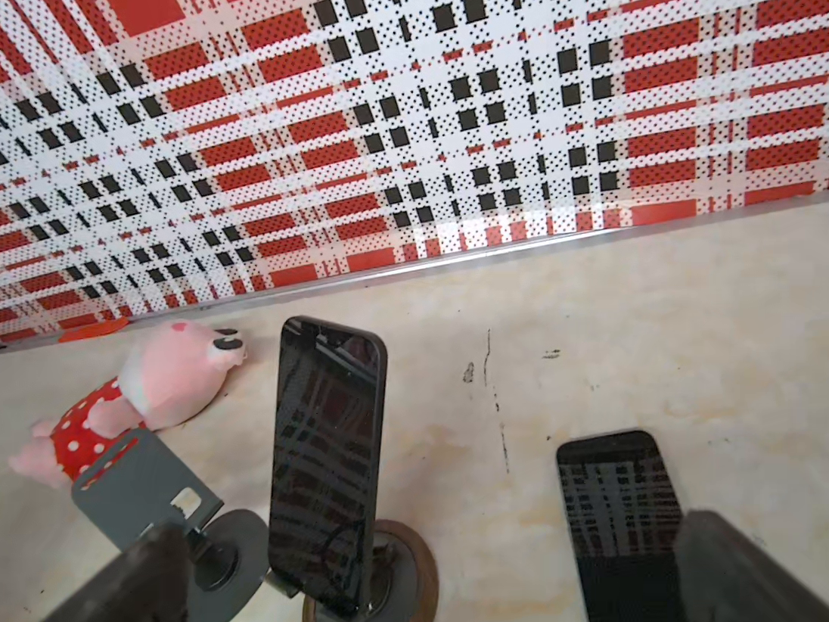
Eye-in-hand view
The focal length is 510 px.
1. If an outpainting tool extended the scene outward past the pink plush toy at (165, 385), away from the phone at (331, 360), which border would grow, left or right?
Left
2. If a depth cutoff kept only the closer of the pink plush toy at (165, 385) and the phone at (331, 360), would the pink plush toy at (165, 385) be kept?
No
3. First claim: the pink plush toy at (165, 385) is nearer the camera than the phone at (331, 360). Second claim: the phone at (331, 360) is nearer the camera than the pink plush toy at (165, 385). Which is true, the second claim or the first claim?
The second claim
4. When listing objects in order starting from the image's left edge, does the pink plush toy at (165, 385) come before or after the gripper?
Before
